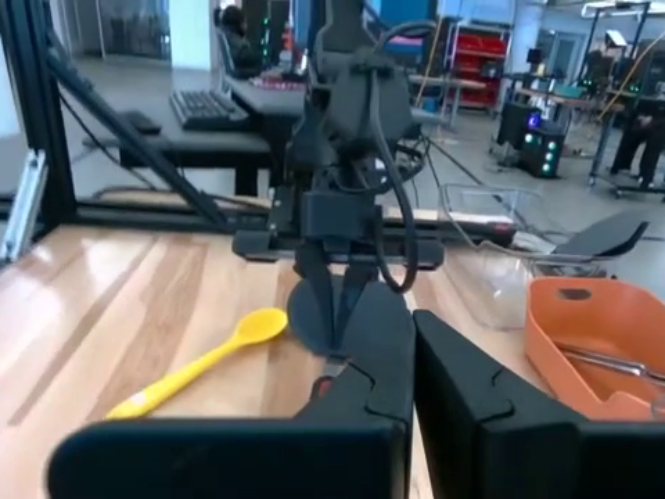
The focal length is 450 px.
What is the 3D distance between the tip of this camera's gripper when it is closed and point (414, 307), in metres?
0.462

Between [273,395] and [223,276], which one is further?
[223,276]

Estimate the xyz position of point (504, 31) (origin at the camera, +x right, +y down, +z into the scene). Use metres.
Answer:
(2.066, -2.613, 5.240)

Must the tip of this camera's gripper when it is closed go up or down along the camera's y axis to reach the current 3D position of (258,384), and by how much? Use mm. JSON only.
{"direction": "down", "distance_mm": 103}

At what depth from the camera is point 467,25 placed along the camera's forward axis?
5320 millimetres

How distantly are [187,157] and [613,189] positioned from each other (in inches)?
190.93

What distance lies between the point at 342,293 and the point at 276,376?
0.106 metres

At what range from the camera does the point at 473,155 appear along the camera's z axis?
532.6 cm

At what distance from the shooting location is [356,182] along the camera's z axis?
0.382 metres

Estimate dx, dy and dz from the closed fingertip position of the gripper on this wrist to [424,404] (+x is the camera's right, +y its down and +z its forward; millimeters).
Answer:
(-2, 11, -22)

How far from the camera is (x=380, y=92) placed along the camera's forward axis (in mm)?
341

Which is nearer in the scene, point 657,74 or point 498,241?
point 498,241

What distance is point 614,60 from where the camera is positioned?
4.173 meters

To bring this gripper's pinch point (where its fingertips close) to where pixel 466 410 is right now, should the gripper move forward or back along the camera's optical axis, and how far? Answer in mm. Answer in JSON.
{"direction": "back", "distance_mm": 45}

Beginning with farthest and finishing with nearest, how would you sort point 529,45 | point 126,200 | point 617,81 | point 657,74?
point 529,45
point 617,81
point 657,74
point 126,200

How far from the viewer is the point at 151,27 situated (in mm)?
5091

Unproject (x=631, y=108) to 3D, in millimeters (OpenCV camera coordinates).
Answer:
(2852, -1346, 4070)

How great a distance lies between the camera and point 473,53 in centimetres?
541.5

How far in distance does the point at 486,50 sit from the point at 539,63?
689 millimetres

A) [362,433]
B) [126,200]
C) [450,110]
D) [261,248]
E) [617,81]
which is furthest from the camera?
[450,110]

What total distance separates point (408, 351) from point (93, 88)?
68.8cm

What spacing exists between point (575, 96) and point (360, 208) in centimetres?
499.4

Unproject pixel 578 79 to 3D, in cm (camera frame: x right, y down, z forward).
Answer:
(257.6, -178.0, 451.7)

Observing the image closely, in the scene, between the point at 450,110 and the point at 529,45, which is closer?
the point at 529,45

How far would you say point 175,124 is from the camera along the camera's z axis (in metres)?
1.063

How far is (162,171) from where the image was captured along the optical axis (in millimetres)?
663

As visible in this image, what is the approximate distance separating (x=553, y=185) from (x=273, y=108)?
4308mm
